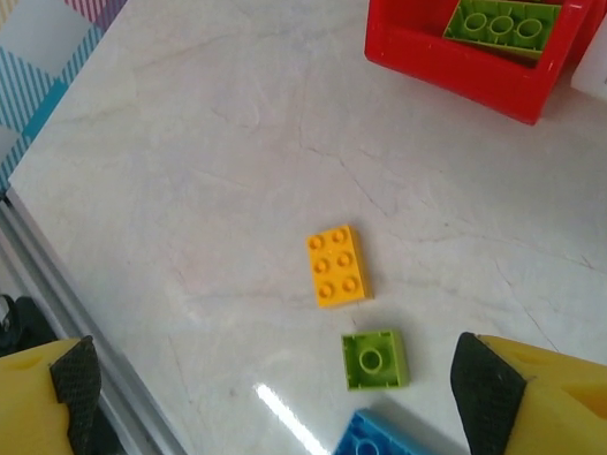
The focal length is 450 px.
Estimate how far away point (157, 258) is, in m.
0.39
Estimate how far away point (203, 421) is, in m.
0.32
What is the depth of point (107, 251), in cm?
42.6
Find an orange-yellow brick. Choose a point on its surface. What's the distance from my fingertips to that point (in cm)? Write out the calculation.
Where the fingertips would meet: pixel (274, 361), depth ~ 9.3 cm
Orange-yellow brick: pixel (338, 268), depth ~ 28.8 cm
Ahead = object depth - fingertip depth = 28.8 - 9.3 = 19.5 cm
Right of the fingertips ~ 4.3 cm
Down from the fingertips ~ 1.5 cm
Total distance = sqrt(ahead**2 + right**2 + down**2) = sqrt(19.5**2 + 4.3**2 + 1.5**2) = 20.0 cm
